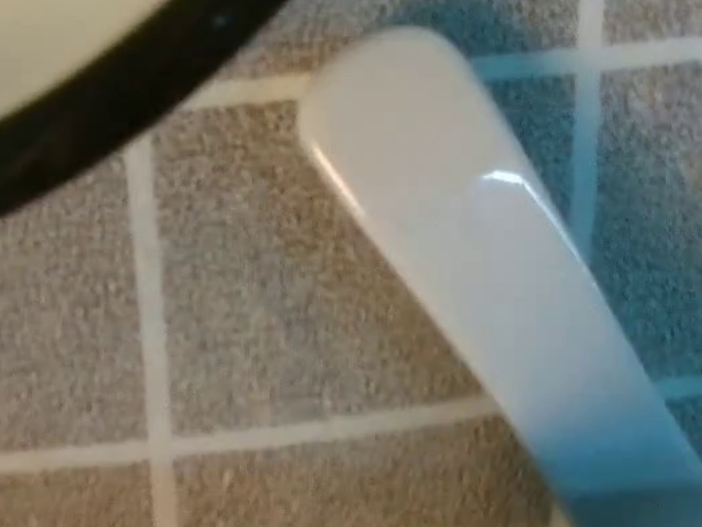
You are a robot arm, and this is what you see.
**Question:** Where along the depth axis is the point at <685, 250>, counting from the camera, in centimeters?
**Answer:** 13.6cm

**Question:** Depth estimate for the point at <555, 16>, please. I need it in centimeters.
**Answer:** 12.5cm

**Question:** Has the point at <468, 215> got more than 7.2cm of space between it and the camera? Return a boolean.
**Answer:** true

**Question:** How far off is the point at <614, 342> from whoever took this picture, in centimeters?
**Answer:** 12.7cm

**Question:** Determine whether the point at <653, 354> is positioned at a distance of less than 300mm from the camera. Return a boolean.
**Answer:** true

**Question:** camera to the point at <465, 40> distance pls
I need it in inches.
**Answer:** 4.8in

